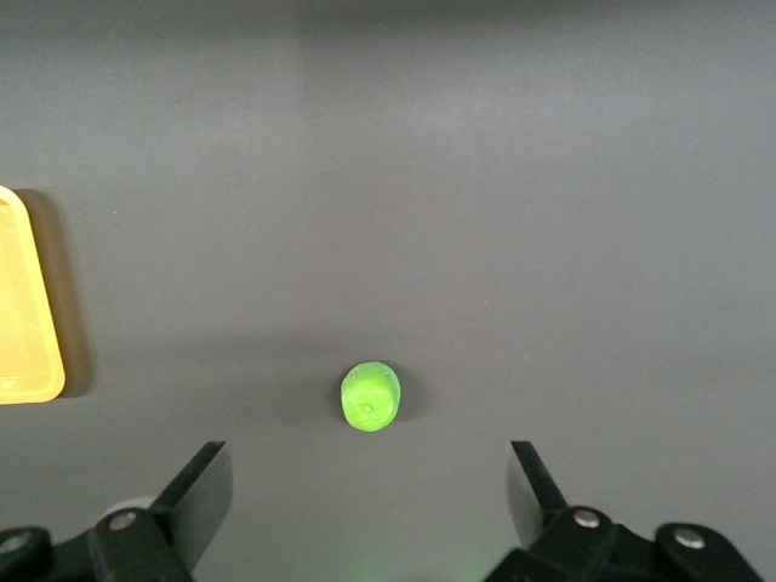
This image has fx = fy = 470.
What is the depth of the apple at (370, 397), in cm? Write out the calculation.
Actual size ≈ 8.3 cm
Edges: (370, 361), (370, 432)
Apparent size = 432 − 361 = 71 px
Distance from the camera = focal length × actual size / apparent size = 470 × 8.3 / 71 = 54.9 cm
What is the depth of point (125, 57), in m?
0.518
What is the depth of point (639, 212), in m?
0.544
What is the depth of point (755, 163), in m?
0.529
